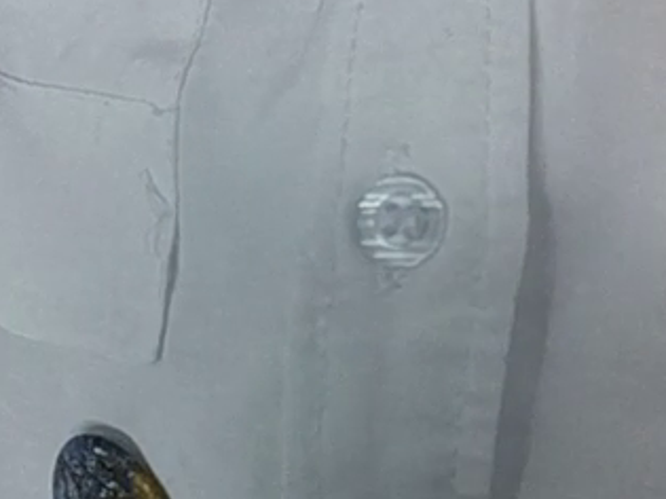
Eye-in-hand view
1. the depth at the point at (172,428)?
5.0 in.
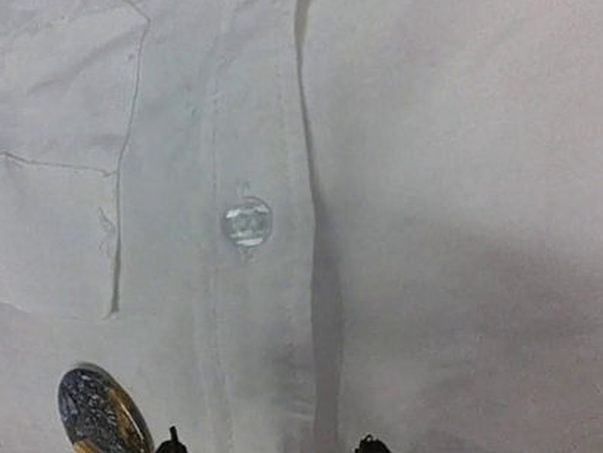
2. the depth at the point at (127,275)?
5.7 in.
